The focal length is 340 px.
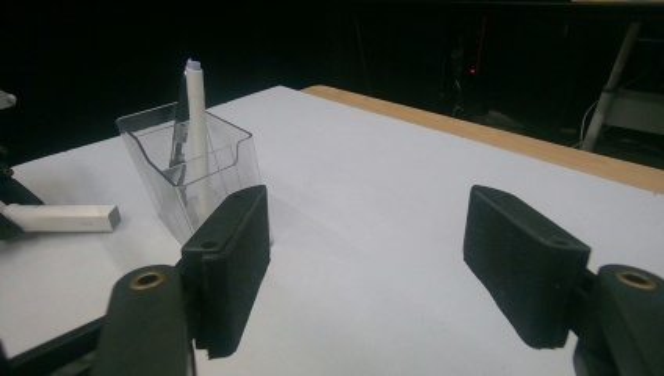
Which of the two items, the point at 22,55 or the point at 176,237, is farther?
the point at 22,55

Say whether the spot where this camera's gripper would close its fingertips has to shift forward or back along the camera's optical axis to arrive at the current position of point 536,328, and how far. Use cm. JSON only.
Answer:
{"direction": "back", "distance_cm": 4.1}

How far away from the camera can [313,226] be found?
1.011ft

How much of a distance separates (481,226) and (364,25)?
5.046 ft

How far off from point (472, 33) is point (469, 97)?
34.3 cm

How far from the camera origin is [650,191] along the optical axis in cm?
31.2

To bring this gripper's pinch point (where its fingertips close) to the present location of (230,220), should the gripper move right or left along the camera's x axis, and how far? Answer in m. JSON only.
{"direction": "left", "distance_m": 0.033}

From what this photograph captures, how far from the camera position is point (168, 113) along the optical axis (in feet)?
0.98

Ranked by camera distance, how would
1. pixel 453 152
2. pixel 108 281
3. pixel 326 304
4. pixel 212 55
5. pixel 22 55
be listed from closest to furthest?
1. pixel 326 304
2. pixel 108 281
3. pixel 453 152
4. pixel 22 55
5. pixel 212 55

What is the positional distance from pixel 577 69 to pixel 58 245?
180.1cm

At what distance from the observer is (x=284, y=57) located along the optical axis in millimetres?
1395

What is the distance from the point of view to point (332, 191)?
0.35 m

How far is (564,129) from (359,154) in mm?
1598

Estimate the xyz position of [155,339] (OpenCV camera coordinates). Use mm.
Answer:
(-26, 22, 50)

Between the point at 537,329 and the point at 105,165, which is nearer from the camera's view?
the point at 537,329

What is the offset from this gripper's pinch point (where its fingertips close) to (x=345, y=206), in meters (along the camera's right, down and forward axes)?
(0.005, 0.008, 0.218)

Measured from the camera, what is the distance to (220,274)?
0.219 feet

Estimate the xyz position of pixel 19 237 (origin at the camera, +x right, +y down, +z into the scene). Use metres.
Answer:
(-0.294, 0.046, 0.318)

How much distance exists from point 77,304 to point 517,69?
1952mm

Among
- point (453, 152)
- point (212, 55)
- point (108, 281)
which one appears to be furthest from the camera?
point (212, 55)

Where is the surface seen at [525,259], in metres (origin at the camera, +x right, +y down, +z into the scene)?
(0.042, 0.015, 0.073)

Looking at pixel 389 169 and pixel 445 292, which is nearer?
pixel 445 292

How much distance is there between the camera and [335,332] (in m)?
0.22

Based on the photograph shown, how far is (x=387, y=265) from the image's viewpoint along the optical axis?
10.33 inches

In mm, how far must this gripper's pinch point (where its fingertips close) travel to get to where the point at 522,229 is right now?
50

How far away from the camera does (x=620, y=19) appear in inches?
32.52

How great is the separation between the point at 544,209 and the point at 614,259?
0.221 ft
